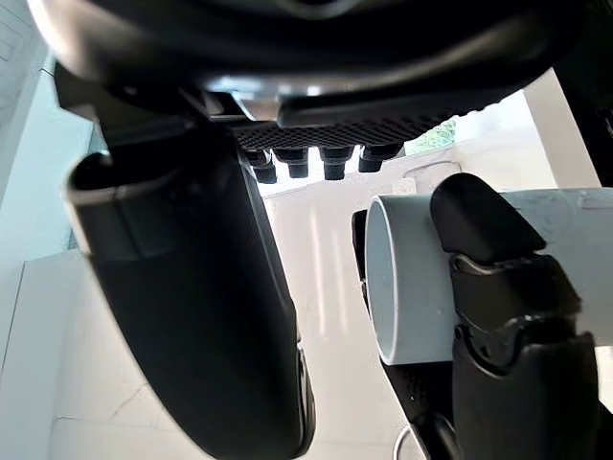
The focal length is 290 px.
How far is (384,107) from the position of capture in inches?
2.38

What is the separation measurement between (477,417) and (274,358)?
0.272 feet

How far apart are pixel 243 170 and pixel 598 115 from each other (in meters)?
0.49

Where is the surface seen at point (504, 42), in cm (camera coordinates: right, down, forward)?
(3.2, -3.2, 4.9)

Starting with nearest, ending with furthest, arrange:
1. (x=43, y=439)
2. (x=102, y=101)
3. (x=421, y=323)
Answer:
(x=102, y=101) < (x=421, y=323) < (x=43, y=439)

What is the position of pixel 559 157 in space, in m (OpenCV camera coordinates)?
(0.279, -0.084, 0.328)

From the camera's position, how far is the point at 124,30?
4.2cm

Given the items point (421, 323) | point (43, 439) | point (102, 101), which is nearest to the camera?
point (102, 101)

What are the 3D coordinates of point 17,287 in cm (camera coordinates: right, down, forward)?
(-129.3, 24.7, 125.3)

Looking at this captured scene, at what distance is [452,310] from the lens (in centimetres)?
11.1

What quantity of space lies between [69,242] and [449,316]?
194.1cm

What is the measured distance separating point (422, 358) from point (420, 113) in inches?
4.07

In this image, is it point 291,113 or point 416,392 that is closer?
point 291,113

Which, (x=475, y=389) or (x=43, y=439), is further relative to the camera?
(x=43, y=439)

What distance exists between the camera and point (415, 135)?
0.08 metres

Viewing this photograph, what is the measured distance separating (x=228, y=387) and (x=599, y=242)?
0.14 meters

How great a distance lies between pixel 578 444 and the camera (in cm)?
6.9

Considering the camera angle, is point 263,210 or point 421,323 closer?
point 263,210

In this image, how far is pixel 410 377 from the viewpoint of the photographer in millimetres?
140

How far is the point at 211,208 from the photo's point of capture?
5.1cm

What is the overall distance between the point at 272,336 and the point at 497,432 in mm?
85

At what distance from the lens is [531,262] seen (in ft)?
0.26

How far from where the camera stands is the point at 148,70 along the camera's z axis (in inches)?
1.87
